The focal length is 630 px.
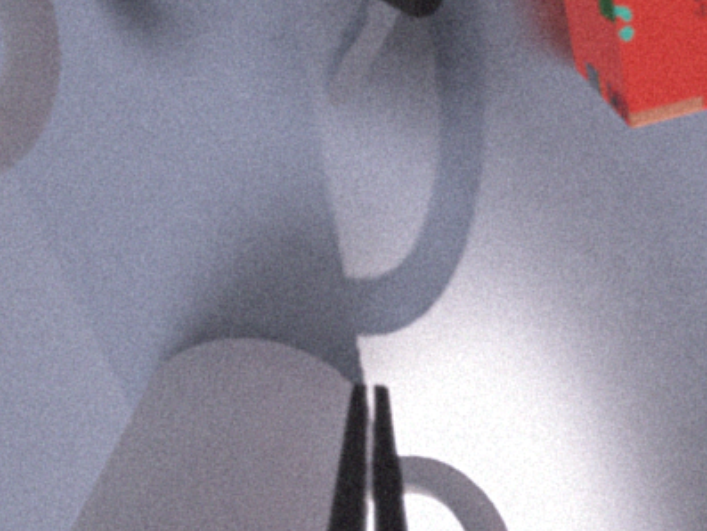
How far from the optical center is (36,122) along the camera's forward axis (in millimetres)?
109

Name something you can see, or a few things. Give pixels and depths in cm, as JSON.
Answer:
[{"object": "mug", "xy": [241, 510], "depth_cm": 13.6}]

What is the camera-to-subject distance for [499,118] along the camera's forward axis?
0.142 metres

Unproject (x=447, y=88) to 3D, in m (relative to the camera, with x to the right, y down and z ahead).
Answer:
(0.021, -0.040, 0.139)

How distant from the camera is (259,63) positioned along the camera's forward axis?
14.0 centimetres

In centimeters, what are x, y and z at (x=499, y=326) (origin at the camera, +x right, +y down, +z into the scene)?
(3.9, 1.6, 17.2)

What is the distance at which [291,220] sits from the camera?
16.0 cm

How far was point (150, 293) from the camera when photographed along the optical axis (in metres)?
0.176

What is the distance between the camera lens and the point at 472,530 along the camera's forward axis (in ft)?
0.482

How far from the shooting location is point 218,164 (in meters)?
0.154

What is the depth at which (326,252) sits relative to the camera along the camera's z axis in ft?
0.540
